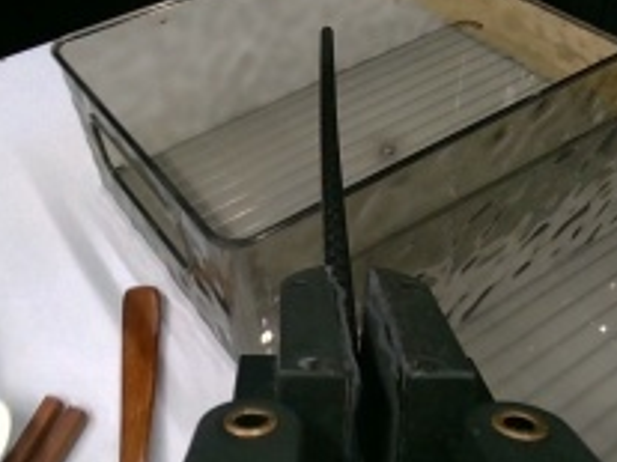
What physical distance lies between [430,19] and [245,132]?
0.147 metres

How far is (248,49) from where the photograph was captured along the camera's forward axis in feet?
1.133

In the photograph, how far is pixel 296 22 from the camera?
0.354 m

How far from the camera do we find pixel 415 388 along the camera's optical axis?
72mm

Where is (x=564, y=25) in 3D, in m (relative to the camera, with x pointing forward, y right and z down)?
(0.372, 0.142, -0.114)

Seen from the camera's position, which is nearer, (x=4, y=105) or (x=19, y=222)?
(x=19, y=222)

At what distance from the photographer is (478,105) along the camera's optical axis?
36.3 cm

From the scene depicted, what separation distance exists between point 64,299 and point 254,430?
234 millimetres

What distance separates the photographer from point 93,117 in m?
0.263

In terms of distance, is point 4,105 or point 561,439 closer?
point 561,439

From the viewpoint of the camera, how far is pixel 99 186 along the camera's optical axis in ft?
1.080

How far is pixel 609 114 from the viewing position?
280 millimetres

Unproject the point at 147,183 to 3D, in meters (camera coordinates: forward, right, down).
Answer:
(0.233, -0.058, -0.017)

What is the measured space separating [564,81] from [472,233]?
7.4 cm

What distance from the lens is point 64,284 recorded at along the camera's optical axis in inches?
11.18

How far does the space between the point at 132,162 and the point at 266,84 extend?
0.467 ft

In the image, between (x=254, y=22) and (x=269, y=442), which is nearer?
(x=269, y=442)

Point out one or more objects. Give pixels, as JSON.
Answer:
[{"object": "black chopstick", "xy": [332, 150]}]
